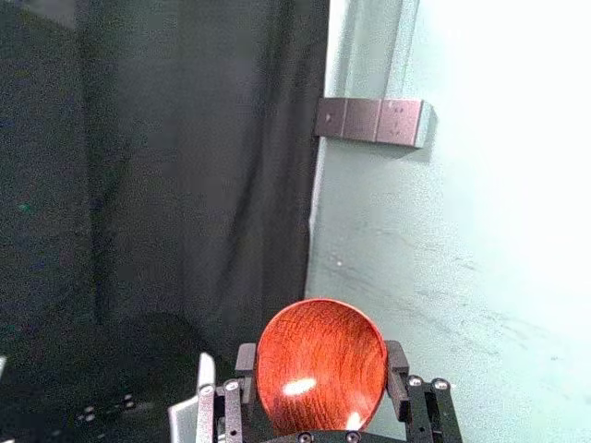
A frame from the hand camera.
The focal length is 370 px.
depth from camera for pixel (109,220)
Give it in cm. 73.2 centimeters.
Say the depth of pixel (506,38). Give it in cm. 60.4 centimeters.
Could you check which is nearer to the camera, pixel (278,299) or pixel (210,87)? Pixel (210,87).
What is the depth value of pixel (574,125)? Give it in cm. 54.7 centimeters.
